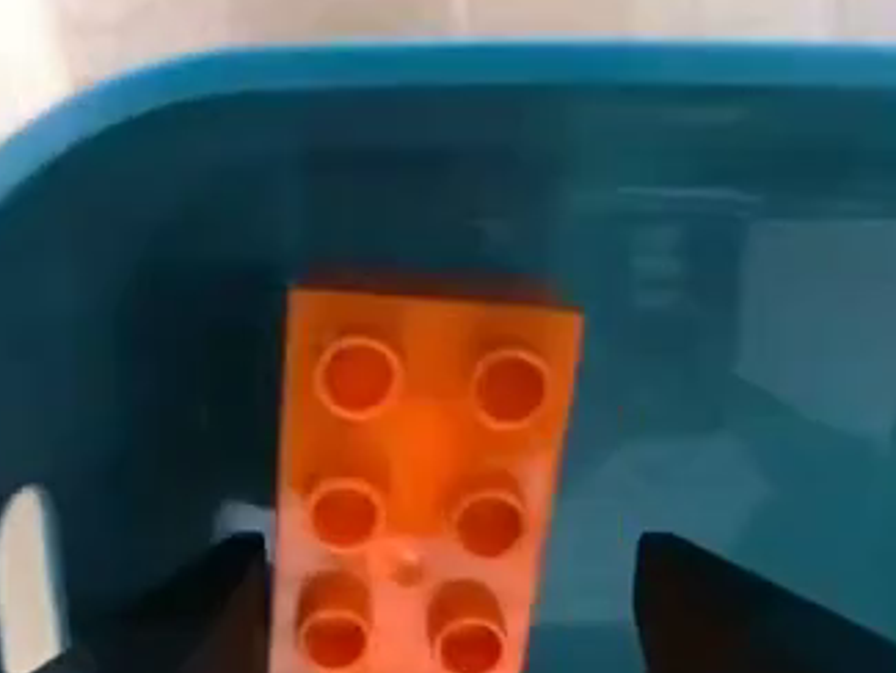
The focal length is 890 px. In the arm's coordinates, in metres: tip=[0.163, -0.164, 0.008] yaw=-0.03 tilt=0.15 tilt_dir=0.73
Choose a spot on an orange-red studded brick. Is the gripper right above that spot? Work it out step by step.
Orange-red studded brick: pixel (420, 541)
Where the gripper would land: (443, 580)
Gap right in the picture ≈ -0.004 m
Gap up in the picture ≈ 0.008 m
Picture right, in the arm's axes = (cos(yaw), sin(yaw)) = (cos(-0.03), sin(-0.03)) = (1.000, -0.030)
Picture up, in the arm's axes = (-sin(yaw), cos(yaw)) = (0.030, 1.000)
Move = gap right * picture right + gap up * picture up = -0.004 * (1.000, -0.030) + 0.008 * (0.030, 1.000) = (-0.004, 0.008) m
Target = tip + move = (0.163, -0.164) + (-0.004, 0.008) = (0.159, -0.156) m
Length of the move = sqrt((-0.004)^2 + 0.008^2) = 0.009 m
Lined up (within 0.02 m)? 0.009 < 0.02, so yes
